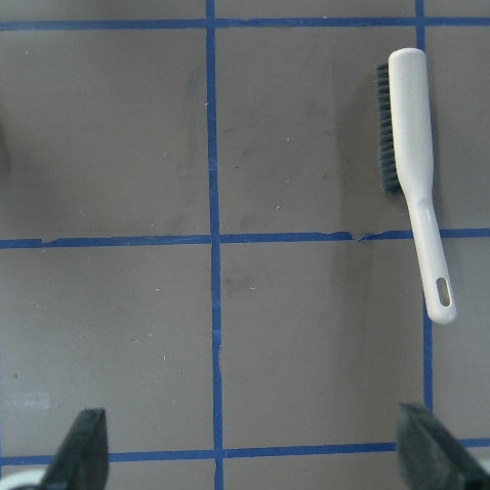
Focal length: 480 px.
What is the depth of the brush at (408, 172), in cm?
47.2
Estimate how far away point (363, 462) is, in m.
0.53
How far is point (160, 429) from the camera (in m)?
0.53
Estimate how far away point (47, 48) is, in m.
0.52
